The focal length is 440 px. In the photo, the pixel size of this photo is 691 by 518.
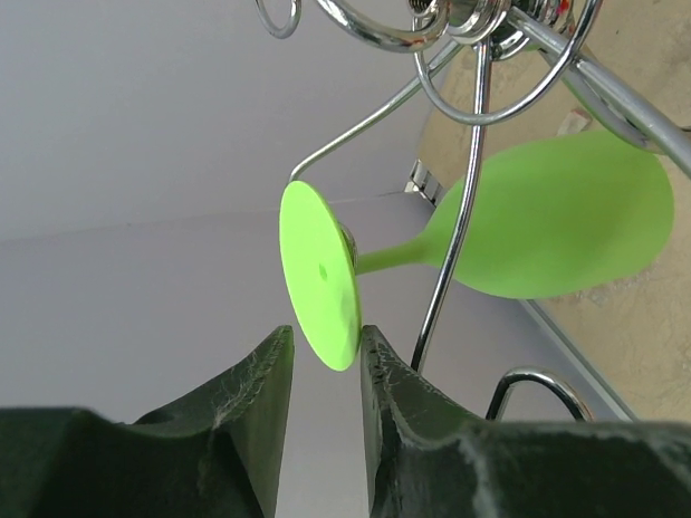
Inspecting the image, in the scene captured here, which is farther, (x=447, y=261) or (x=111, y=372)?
(x=111, y=372)

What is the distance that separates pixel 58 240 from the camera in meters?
0.472

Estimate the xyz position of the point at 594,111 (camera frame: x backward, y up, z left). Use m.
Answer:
(-0.120, 0.042, -0.070)

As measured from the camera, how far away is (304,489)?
359 mm

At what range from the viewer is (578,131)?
0.409 metres

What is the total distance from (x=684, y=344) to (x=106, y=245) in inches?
22.76

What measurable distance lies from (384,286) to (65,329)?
0.343 meters

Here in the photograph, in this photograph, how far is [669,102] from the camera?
0.344 m

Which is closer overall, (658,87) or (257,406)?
(257,406)

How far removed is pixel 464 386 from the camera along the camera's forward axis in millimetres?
467

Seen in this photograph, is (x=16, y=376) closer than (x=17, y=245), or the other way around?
(x=16, y=376)

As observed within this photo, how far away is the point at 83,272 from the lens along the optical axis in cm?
45.3

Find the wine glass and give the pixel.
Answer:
(558, 214)

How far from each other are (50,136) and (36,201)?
0.076m

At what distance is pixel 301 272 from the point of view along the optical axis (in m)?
0.183

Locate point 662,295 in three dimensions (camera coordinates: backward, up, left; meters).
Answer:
(-0.374, -0.032, -0.279)

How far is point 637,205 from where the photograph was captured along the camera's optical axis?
19.1 centimetres

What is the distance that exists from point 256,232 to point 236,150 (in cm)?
10.5
